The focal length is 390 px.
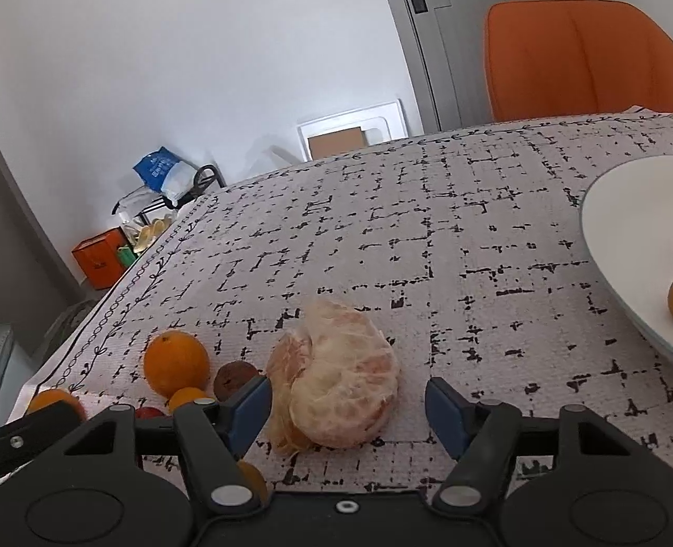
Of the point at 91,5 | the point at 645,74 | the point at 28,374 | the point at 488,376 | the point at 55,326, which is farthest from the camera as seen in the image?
the point at 55,326

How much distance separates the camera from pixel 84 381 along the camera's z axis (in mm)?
255

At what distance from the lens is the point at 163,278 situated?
1.170 feet

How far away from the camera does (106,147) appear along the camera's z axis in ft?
6.064

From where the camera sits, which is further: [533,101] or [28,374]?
[28,374]

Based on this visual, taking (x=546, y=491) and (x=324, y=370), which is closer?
(x=546, y=491)

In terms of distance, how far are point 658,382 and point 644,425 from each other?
0.079 ft

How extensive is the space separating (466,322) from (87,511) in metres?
0.184

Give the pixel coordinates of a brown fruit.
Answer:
(234,377)

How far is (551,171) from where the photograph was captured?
28.5cm

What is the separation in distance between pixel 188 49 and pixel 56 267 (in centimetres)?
170.6

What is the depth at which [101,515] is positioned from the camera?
4.3 cm

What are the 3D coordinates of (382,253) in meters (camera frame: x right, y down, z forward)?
(0.031, -0.014, 0.259)

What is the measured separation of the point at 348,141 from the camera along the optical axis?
162.8 cm

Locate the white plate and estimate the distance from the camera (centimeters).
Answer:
[638,207], 18.3 centimeters

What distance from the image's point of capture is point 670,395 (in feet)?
0.376

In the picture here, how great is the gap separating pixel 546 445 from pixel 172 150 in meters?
2.092

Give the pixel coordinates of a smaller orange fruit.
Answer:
(188, 396)

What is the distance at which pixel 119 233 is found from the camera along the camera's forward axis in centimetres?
205.4

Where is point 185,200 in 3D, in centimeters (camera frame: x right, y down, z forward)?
(-74.9, -36.6, 180.8)
